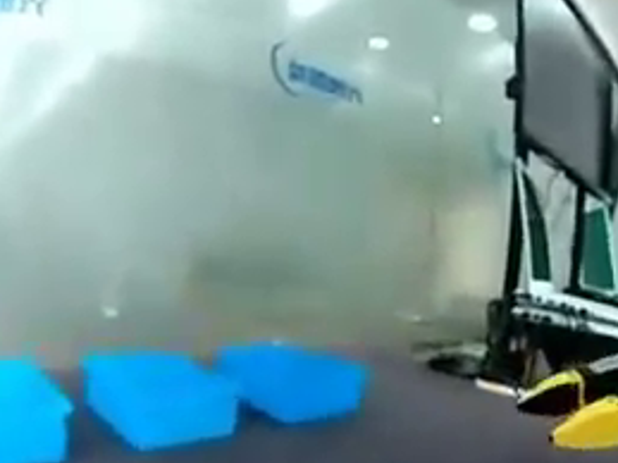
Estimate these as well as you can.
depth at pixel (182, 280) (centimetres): 78.4
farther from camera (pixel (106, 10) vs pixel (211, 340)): pixel (211, 340)
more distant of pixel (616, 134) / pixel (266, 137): pixel (616, 134)
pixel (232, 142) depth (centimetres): 84.5
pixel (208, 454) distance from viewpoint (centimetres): 41.4
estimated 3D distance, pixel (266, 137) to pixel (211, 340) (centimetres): 37.0
